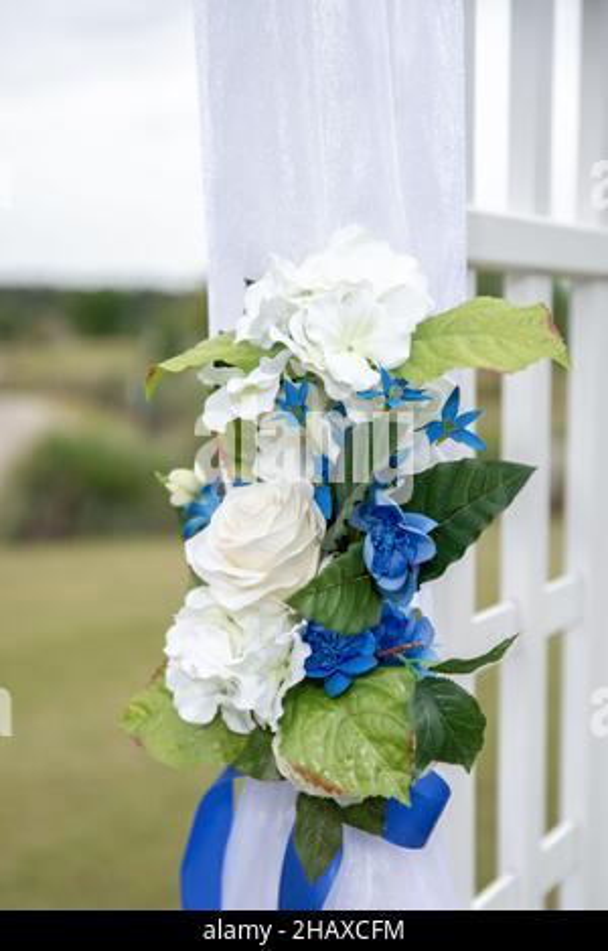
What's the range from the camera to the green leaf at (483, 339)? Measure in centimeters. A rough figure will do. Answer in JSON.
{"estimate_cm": 105}

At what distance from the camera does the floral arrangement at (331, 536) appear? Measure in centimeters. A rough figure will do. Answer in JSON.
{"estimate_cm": 109}

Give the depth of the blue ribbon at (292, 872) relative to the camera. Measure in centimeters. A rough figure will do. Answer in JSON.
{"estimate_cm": 116}

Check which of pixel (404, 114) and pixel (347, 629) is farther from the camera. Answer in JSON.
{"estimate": "pixel (404, 114)"}

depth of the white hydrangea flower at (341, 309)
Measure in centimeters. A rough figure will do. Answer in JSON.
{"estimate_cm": 104}

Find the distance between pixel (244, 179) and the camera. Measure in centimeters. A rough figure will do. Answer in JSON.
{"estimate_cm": 115}

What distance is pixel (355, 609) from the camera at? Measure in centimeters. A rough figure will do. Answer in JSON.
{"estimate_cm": 104}

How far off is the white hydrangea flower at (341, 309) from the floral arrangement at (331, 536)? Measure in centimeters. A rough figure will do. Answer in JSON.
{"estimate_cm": 16}

